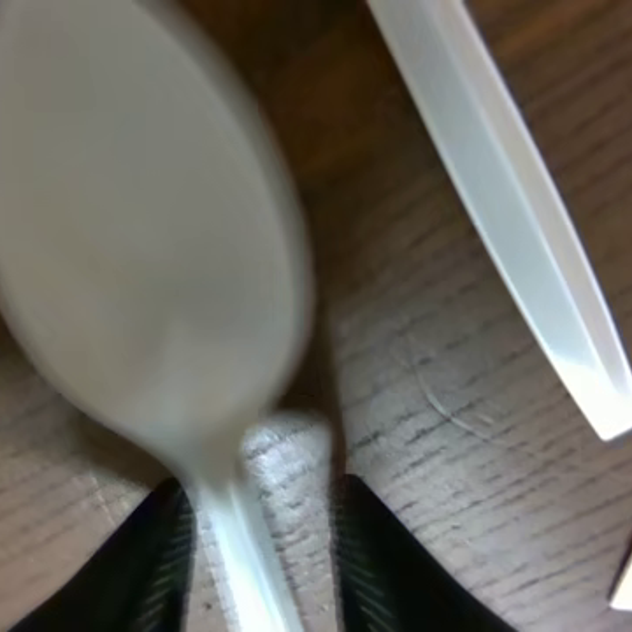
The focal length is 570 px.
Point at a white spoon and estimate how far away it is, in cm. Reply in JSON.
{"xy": [130, 211], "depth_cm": 7.5}
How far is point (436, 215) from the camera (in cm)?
8.1
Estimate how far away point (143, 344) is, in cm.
8.2
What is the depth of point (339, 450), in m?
0.096
